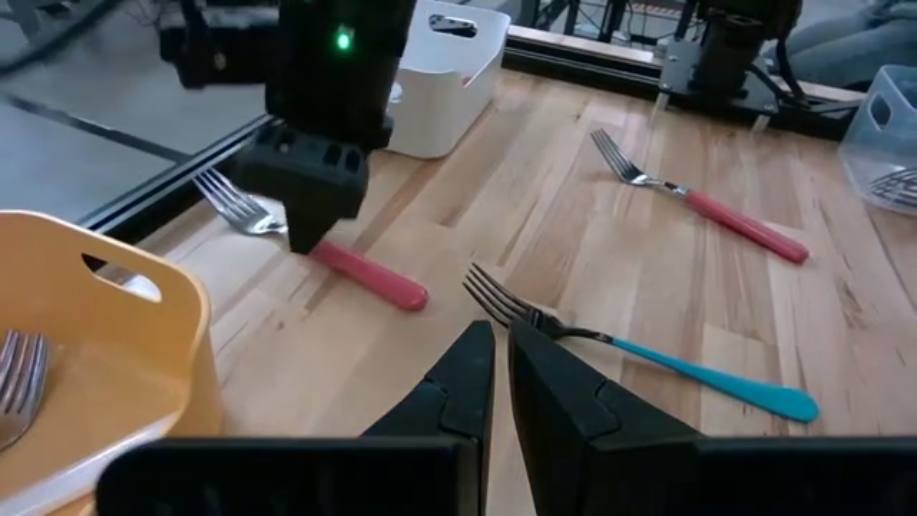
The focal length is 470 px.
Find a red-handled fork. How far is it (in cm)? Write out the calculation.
Position in the image: (708, 207)
Edges: (596, 145), (800, 263)
Span in the image = sqrt((800 - 596)^2 + (263 - 145)^2) = 236 px
Physical span ≈ 19.7 cm
Distance = focal length * physical span / span in the image = 470 * 19.7 / 236 = 39.2 cm
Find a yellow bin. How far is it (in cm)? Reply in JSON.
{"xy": [132, 389], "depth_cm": 22.4}
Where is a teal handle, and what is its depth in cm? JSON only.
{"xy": [781, 400], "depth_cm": 24.6}
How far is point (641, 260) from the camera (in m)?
0.33
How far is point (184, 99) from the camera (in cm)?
239.0
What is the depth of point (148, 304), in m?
0.20
